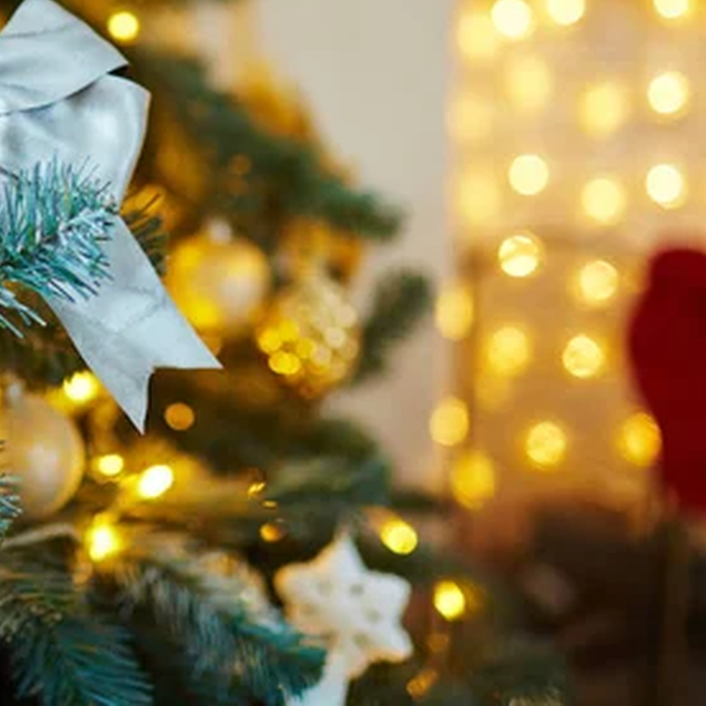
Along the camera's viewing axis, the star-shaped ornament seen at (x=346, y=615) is 86.9 cm out.
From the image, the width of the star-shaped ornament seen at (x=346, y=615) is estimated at 7.1 cm.
